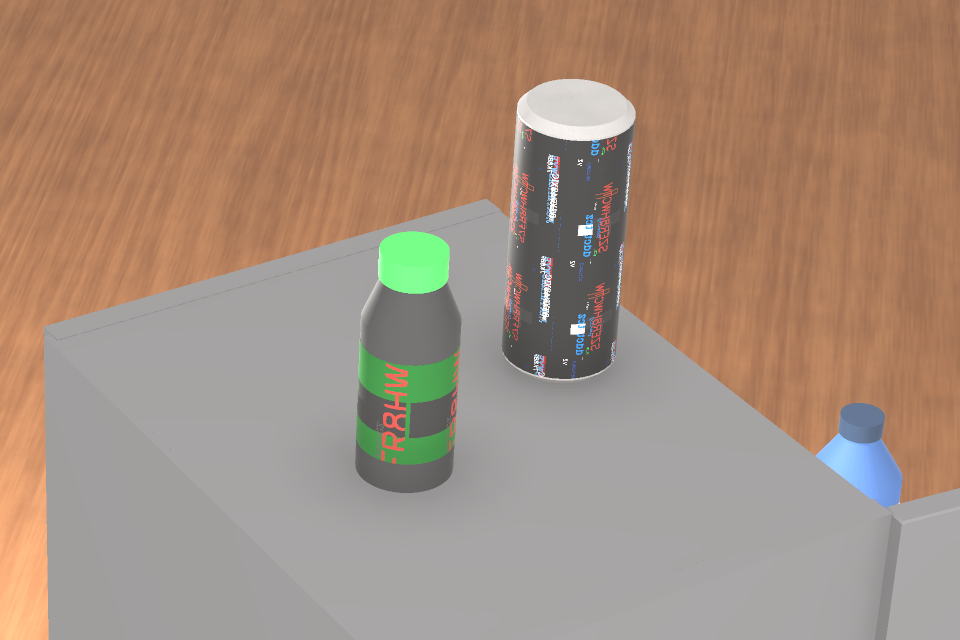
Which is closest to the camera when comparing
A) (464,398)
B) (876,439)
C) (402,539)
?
(402,539)

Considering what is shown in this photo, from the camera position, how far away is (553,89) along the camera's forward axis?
62.39 inches

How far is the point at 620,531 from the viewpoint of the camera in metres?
1.53

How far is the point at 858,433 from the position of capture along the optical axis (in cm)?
235.3

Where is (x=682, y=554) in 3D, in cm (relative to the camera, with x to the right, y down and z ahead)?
(8.7, 10.0, 151.5)

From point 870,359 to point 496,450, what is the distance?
117.8 centimetres

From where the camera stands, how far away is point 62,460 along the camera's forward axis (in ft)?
5.44

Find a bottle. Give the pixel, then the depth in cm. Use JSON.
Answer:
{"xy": [408, 368], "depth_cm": 151.0}

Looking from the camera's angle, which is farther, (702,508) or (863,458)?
(863,458)

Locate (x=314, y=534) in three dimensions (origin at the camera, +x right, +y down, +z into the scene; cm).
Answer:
(-7.1, 9.2, 151.4)

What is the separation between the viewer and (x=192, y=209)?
2.86 metres

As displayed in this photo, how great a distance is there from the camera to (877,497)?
2.36 meters

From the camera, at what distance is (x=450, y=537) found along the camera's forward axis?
1517 mm

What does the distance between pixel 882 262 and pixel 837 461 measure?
1.660 ft

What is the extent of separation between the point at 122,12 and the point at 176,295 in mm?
1512

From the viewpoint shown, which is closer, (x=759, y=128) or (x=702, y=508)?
(x=702, y=508)

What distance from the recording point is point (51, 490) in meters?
1.68

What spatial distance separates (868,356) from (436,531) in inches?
48.94
